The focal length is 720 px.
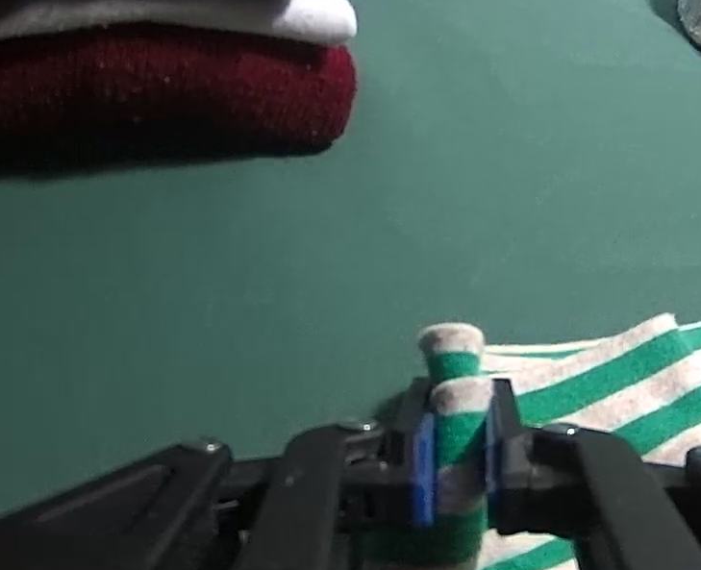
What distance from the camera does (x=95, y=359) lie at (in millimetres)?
185

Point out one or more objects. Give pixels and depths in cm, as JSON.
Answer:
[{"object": "green desk", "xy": [508, 158], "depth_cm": 25.6}]

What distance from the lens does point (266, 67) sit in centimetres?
21.5

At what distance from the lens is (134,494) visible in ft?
0.296

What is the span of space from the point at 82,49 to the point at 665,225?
0.208 m

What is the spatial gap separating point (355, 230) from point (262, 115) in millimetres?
47

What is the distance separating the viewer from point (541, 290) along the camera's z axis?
0.220 meters

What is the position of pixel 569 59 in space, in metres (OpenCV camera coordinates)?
(0.099, -0.103, 0.306)

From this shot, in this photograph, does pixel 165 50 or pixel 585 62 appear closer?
pixel 165 50

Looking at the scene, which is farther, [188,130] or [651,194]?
[651,194]

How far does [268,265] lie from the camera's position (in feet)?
0.698

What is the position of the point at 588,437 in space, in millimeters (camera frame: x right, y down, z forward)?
(35, 23, 102)

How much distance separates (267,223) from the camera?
22.2 cm

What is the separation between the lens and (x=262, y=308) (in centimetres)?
20.3

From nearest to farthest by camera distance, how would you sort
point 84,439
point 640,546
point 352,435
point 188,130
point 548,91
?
point 640,546, point 352,435, point 84,439, point 188,130, point 548,91

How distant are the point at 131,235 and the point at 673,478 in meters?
0.169

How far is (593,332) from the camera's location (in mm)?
213

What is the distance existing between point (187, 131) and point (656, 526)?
187 mm
